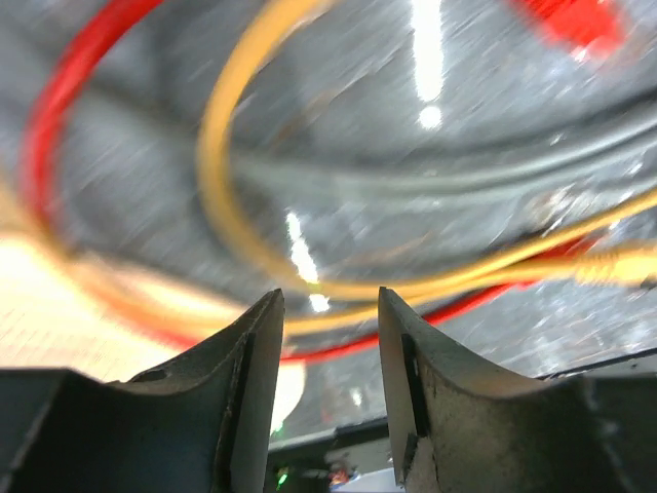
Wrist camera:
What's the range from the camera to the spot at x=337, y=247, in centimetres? 16 cm
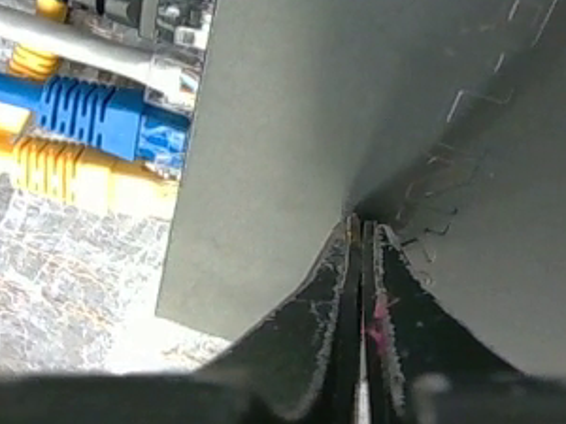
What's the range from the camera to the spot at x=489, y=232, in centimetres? 14 cm
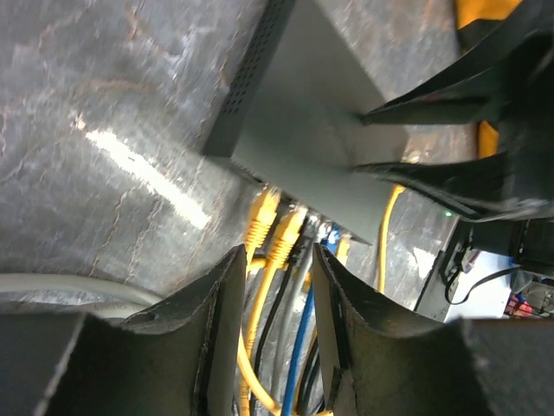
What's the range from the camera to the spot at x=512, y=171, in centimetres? 12 cm
